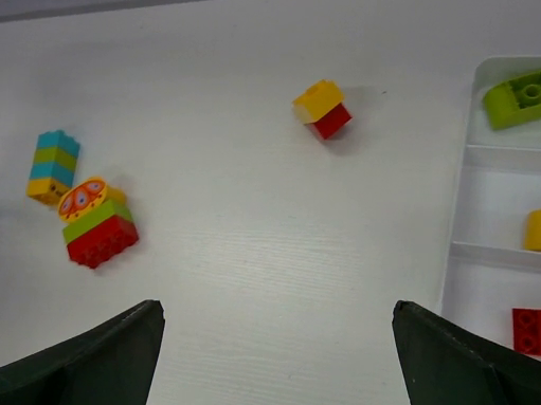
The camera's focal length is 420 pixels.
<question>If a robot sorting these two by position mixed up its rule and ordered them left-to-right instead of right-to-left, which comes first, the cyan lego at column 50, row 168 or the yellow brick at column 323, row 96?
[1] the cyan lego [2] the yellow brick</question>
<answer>[1] the cyan lego</answer>
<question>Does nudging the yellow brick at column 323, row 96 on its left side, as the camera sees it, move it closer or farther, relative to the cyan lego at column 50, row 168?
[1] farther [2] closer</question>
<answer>[1] farther</answer>
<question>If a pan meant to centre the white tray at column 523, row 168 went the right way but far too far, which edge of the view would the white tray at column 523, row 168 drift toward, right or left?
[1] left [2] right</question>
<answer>[1] left</answer>
